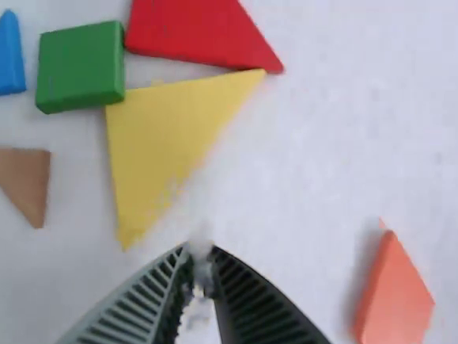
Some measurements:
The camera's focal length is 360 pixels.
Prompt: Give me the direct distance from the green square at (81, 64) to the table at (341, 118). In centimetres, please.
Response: 10.7

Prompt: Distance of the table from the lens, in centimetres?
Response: 14.8

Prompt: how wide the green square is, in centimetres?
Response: 3.5

